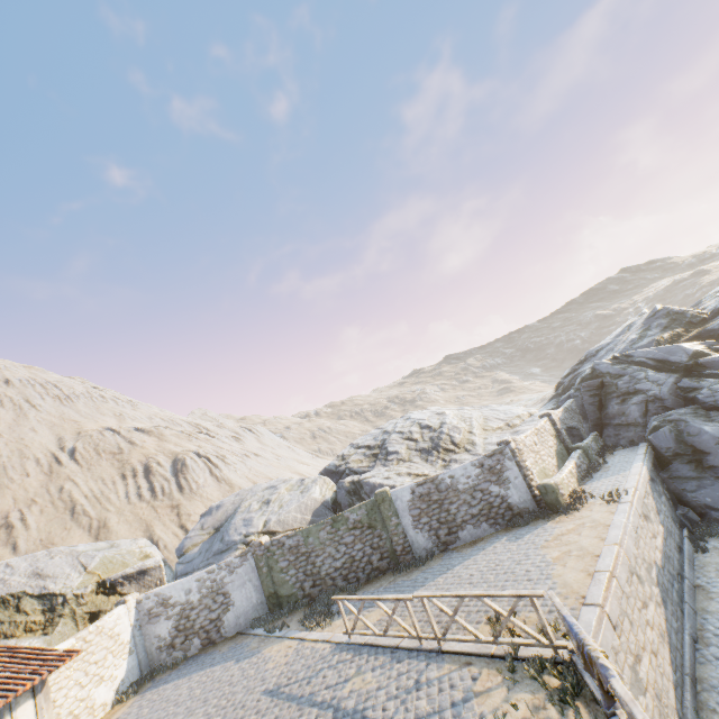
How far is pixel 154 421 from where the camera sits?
6894 centimetres

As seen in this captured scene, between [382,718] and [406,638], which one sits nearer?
[382,718]

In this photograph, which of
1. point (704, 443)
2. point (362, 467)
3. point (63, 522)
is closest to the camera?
point (704, 443)

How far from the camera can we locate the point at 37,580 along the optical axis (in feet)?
54.6

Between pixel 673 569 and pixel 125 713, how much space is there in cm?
1937

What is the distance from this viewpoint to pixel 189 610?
15.9m

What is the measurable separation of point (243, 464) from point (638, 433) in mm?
46032

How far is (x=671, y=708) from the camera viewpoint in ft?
25.7

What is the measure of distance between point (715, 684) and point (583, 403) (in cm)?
1664

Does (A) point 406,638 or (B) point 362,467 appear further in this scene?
(B) point 362,467

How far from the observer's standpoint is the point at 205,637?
15.6 metres

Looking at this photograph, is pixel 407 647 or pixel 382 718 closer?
pixel 382 718

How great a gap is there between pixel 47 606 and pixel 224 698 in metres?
10.7

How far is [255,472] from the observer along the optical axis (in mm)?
49656

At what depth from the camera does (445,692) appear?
732 centimetres

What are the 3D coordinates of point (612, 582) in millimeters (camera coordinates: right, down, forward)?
(6050, 5326, 8586)

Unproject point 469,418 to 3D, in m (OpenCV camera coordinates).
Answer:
(8.45, 4.55, 27.73)

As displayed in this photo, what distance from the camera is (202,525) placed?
22.4m

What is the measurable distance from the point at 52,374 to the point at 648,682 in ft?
317

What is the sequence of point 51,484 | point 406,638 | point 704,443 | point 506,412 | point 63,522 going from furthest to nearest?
point 51,484 → point 63,522 → point 506,412 → point 704,443 → point 406,638

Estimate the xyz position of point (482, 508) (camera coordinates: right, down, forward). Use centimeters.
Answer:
(522, 631, 1525)

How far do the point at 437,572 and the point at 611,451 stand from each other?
1309 centimetres

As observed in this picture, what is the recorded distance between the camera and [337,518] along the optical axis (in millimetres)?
16219
